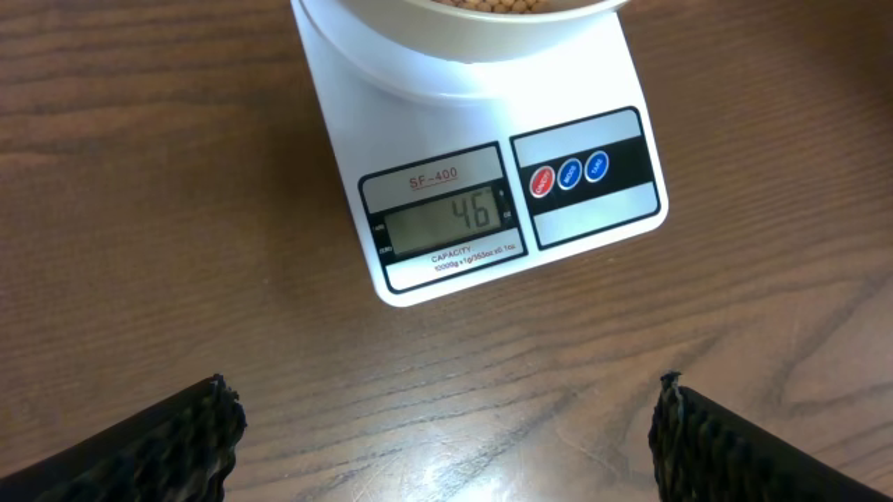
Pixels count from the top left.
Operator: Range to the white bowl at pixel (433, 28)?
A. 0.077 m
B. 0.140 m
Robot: B
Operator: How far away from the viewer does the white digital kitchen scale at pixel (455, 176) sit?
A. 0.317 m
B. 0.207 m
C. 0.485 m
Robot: B
